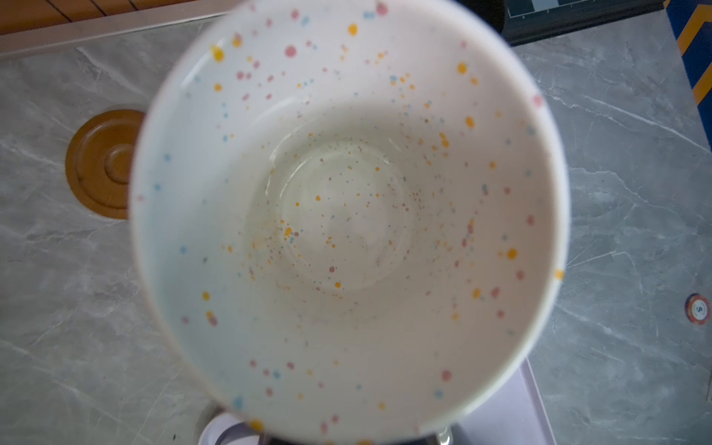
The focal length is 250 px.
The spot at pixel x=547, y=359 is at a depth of 12.8 in.
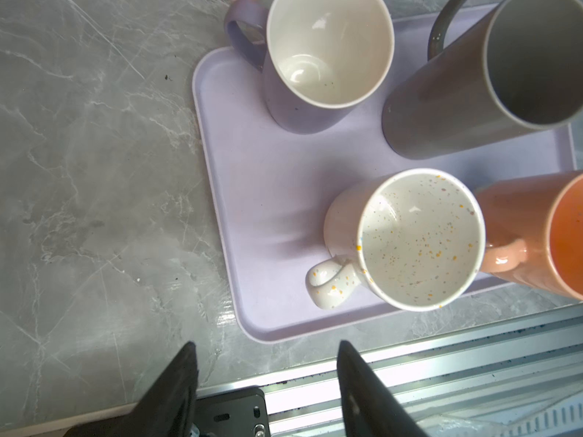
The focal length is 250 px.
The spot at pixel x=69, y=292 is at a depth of 8.7 in.
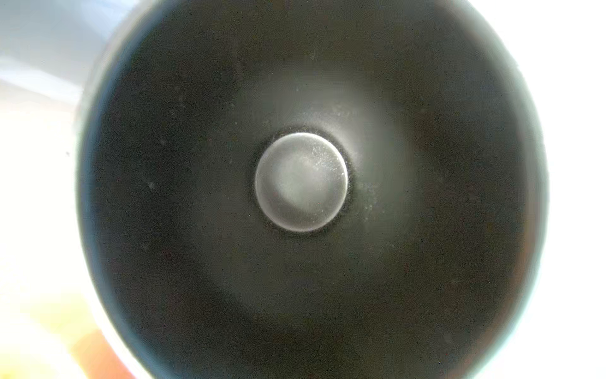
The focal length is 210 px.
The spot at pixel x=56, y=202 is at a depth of 6.3 in.
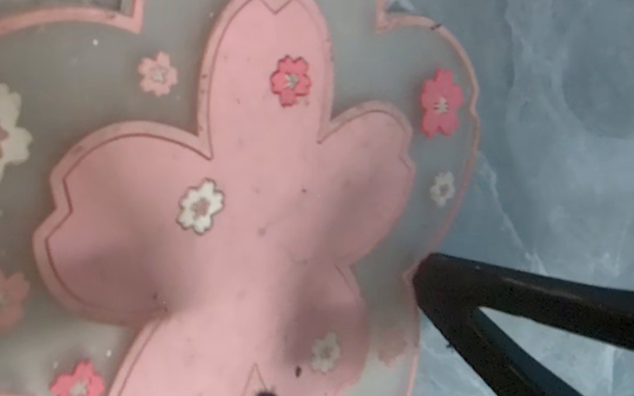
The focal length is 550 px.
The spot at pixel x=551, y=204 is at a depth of 8.9 in.
